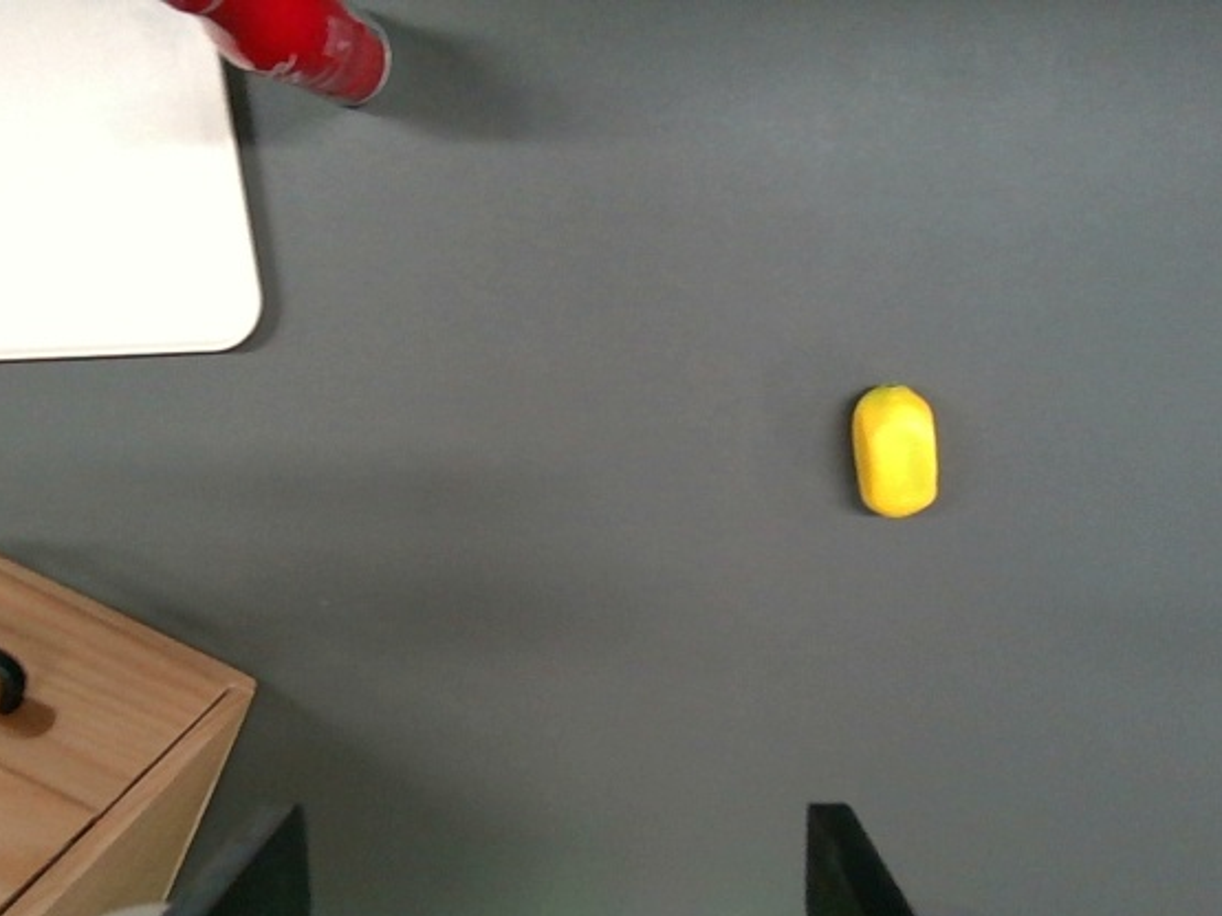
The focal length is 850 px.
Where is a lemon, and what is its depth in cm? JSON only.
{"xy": [897, 450], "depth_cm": 49.1}
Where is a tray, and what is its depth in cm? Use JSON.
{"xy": [82, 212], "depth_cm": 51.7}
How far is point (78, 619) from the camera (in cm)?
58.0
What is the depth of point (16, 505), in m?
0.586
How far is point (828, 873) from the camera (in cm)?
12.3
